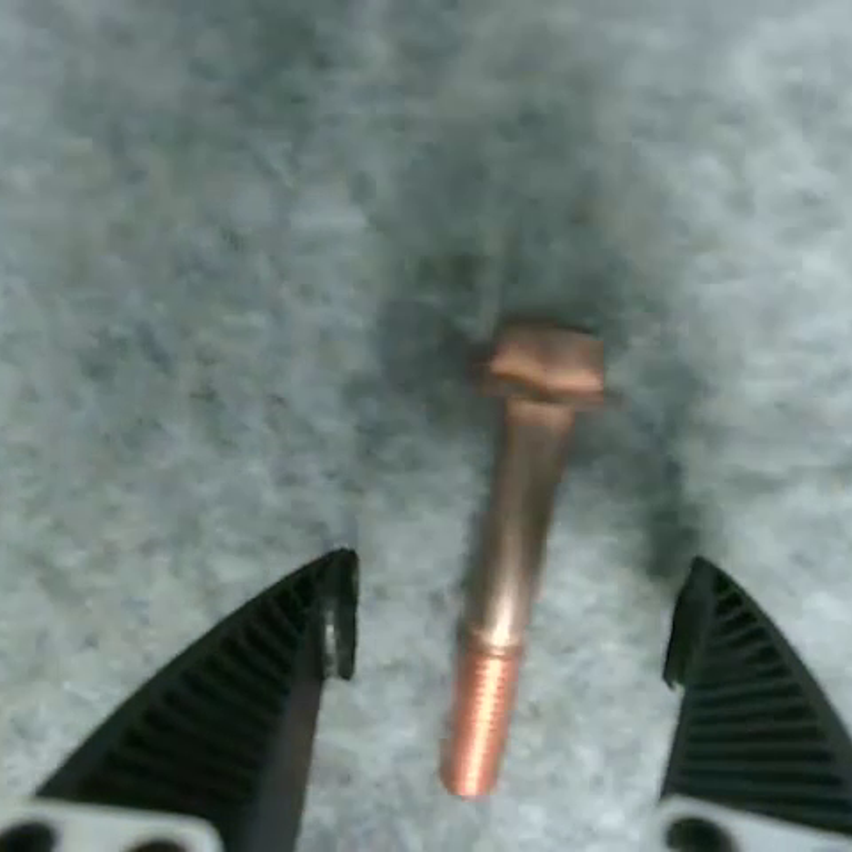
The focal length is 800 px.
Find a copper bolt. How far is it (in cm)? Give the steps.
Pixel: (520, 531)
Endpoints: (502, 761), (549, 325)
Apparent span = √((549 − 502)² + (761 − 325)²) = 439 px
Physical span ≈ 6.8 cm
Depth = focal length × physical span ÷ apparent span = 800 × 6.8 ÷ 439 = 12.4 cm
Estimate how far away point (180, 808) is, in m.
0.08
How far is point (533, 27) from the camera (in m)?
0.11
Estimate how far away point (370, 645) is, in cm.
12.5
